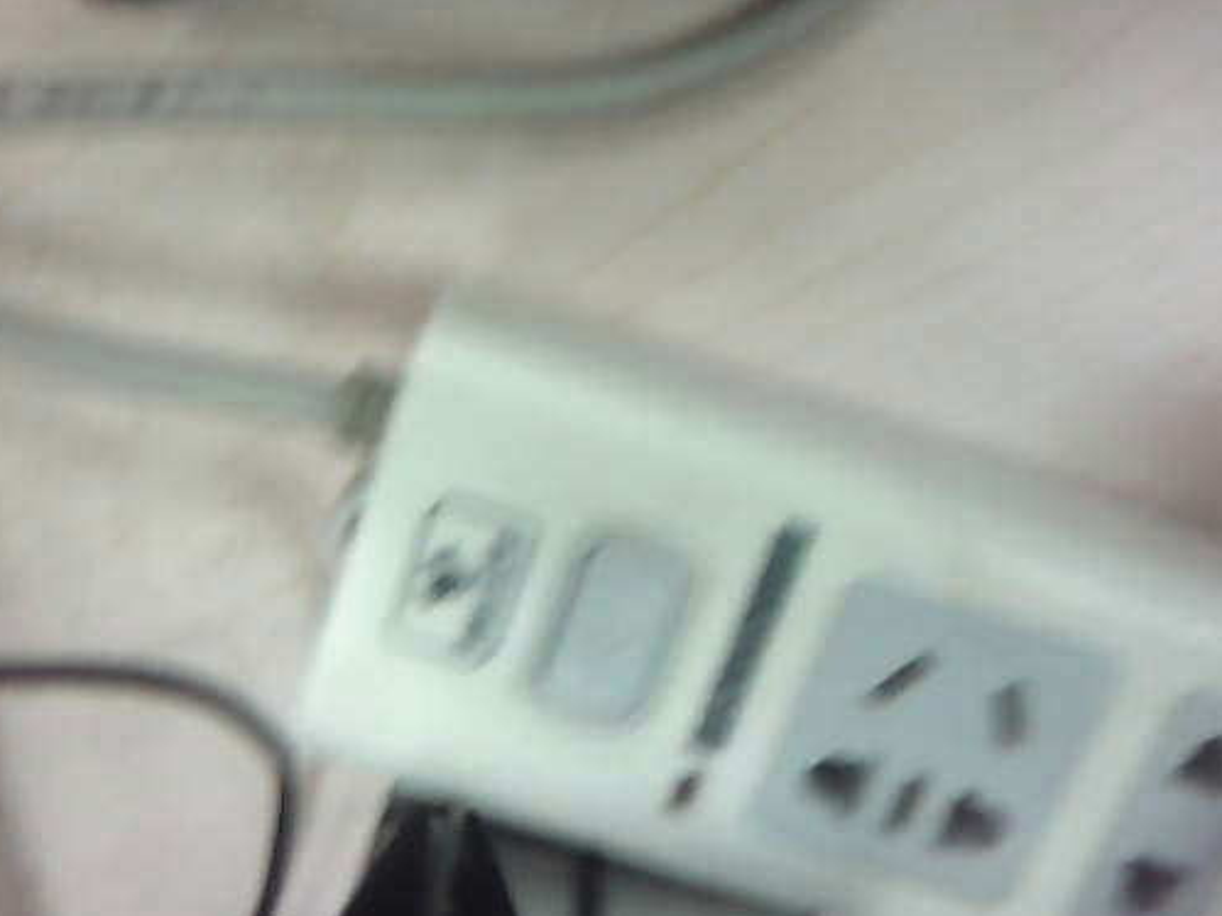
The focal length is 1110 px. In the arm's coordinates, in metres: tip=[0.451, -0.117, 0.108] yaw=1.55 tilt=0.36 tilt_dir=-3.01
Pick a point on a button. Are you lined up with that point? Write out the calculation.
Button: pixel (611, 630)
Spot straight below the gripper: (490, 668)
Gap right in the image ≈ 0.013 m
Gap up in the image ≈ 0.004 m
Image right, in the arm's axes = (cos(yaw), sin(yaw)) = (cos(1.55), sin(1.55)) = (0.021, 1.000)
Image up, in the arm's axes = (-sin(yaw), cos(yaw)) = (-1.000, 0.021)
Move = gap right × image right + gap up × image up = 0.013 × (0.021, 1.000) + 0.004 × (-1.000, 0.021) = (-0.004, 0.013) m
Target = tip + move = (0.451, -0.117) + (-0.004, 0.013) = (0.447, -0.104) m
Length of the move = √((-0.004)² + 0.013²) = 0.014 m
Lined up (within 0.02 m)? 0.014 < 0.02, so yes
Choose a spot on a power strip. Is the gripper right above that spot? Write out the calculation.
Power strip: pixel (777, 679)
Spot straight below the gripper: (490, 668)
Gap right in the image ≈ 0.033 m
Gap up in the image ≈ -0.001 m
Image right, in the arm's axes = (cos(yaw), sin(yaw)) = (cos(1.55), sin(1.55)) = (0.021, 1.000)
Image up, in the arm's axes = (-sin(yaw), cos(yaw)) = (-1.000, 0.021)
Move = gap right × image right + gap up × image up = 0.033 × (0.021, 1.000) + (-0.001) × (-1.000, 0.021) = (0.002, 0.033) m
Target = tip + move = (0.451, -0.117) + (0.002, 0.033) = (0.453, -0.084) m
Length of the move = √(0.002² + 0.033²) = 0.033 m
Lined up (within 0.02 m)? 0.033 ≥ 0.02, so no
